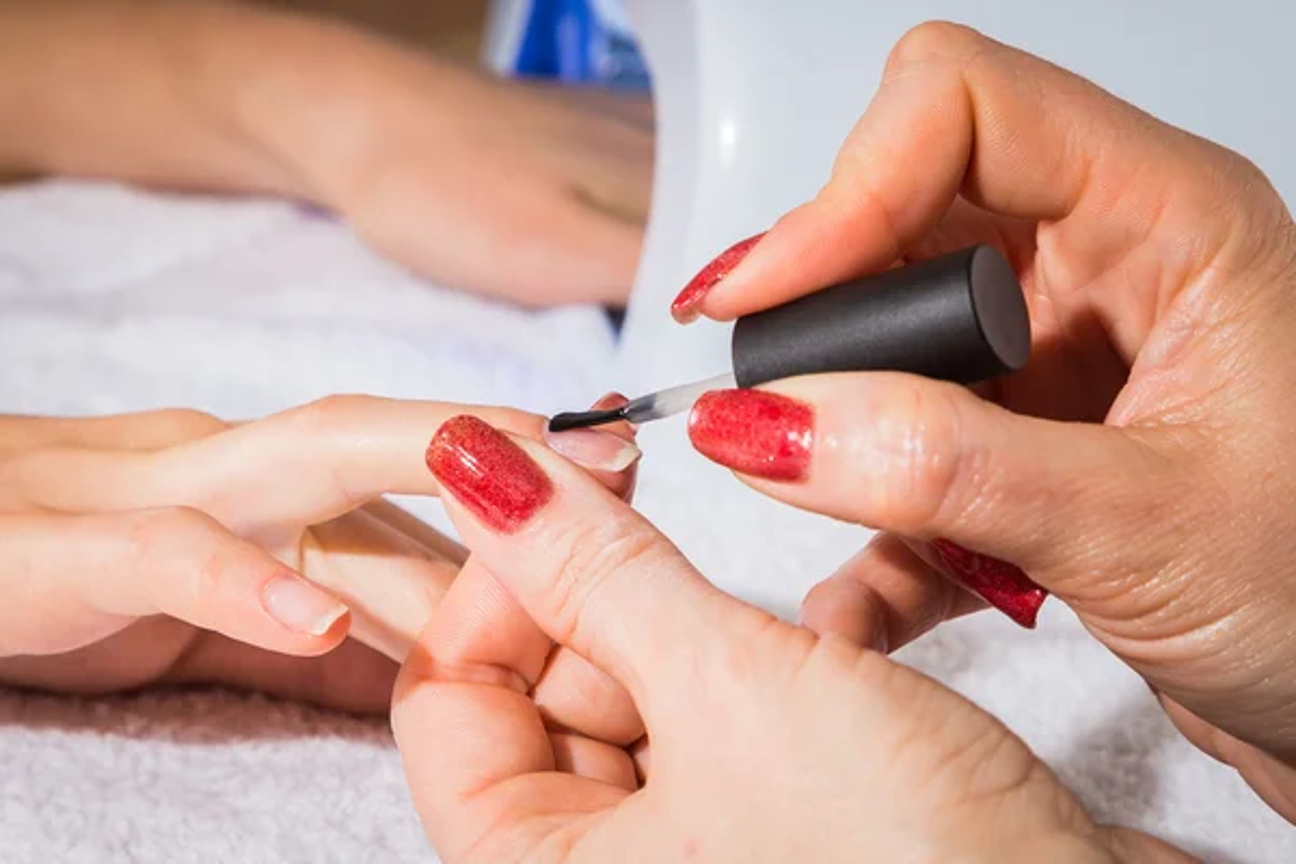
The nail polish brush, length end to end?
[A] 4.2 cm
[B] 3.0 cm
[C] 6.0 cm
[D] 8.5 cm
-> C
I want to know how far the nail polish brush is from the camera.
[A] 51.6 cm
[B] 14.4 cm
[C] 27.2 cm
[D] 97.8 cm
-> C
